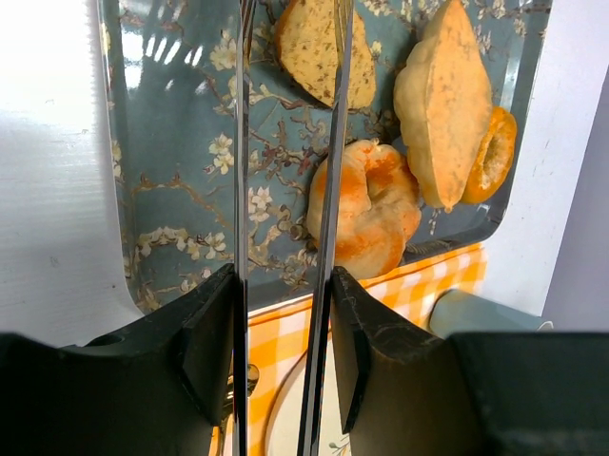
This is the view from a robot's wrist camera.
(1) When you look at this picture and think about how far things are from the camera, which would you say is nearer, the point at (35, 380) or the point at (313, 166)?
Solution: The point at (35, 380).
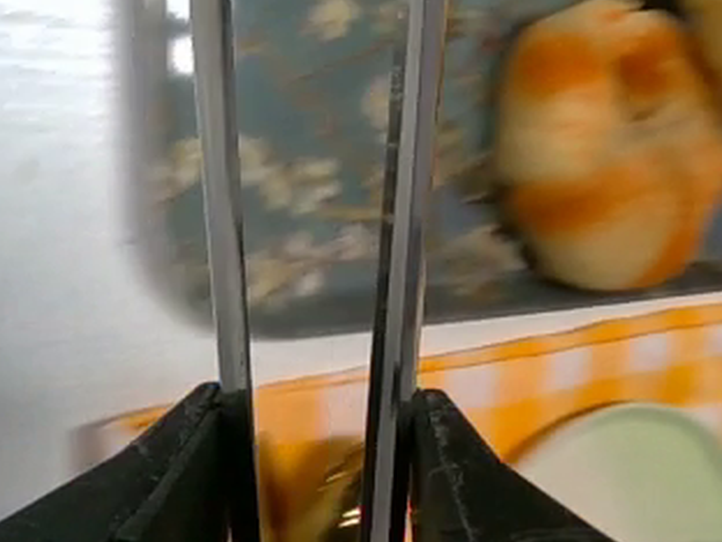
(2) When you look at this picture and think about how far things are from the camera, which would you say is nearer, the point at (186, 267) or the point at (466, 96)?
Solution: The point at (186, 267).
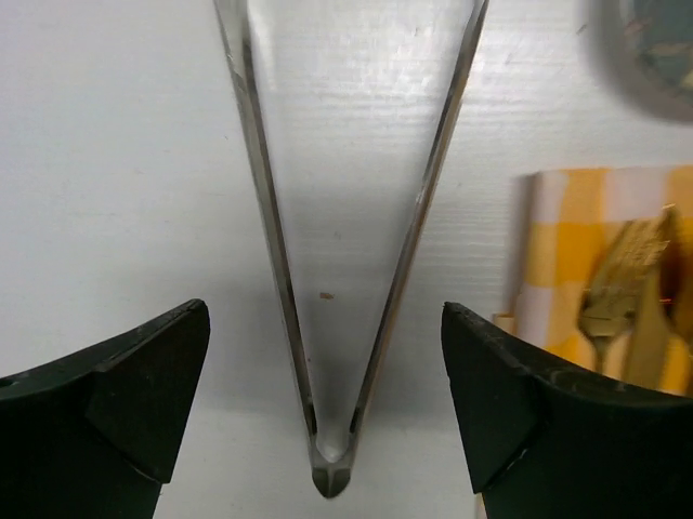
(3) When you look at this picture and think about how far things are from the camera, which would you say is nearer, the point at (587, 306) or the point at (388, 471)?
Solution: The point at (587, 306).
